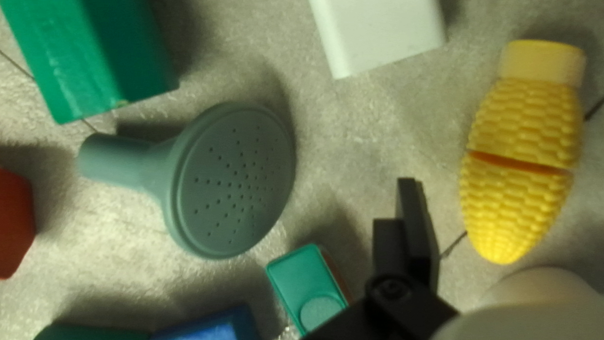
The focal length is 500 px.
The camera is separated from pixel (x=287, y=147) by 186mm.
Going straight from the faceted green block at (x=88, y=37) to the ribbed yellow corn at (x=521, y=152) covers 133mm.
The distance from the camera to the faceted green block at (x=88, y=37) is 149mm.
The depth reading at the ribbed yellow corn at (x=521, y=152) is 154mm.
